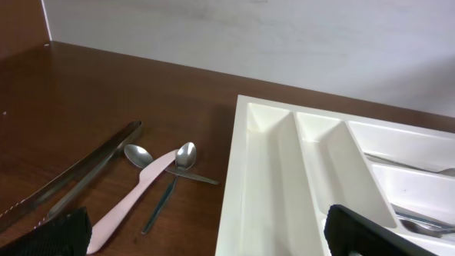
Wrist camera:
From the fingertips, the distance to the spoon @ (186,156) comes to 9 inches.
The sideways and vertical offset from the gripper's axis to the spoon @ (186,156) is 1 inch to the left and 4 inches down.
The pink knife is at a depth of 10 inches.
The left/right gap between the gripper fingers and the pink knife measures 4 inches to the left.
